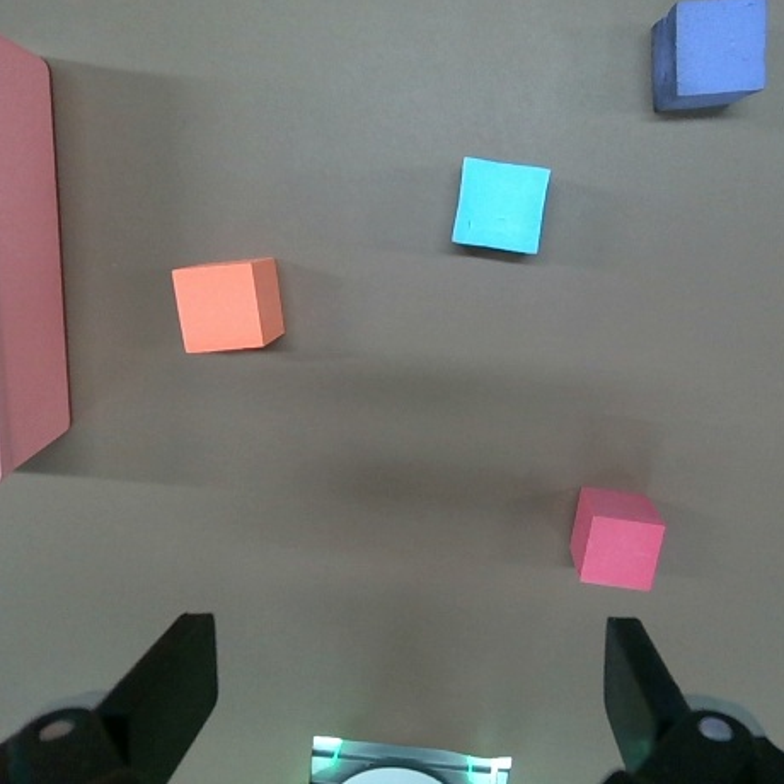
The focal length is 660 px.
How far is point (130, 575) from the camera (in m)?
0.60
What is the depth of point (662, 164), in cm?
50.8
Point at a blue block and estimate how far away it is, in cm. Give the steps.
Position in the image: (709, 46)
Endpoints: (653, 52), (764, 52)
Size in pixels = 764 − 653 = 111 px
Actual size ≈ 7.4 cm
Depth = focal length × actual size / size in pixels = 660 × 7.4 / 111 = 44.0 cm
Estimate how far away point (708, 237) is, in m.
0.52
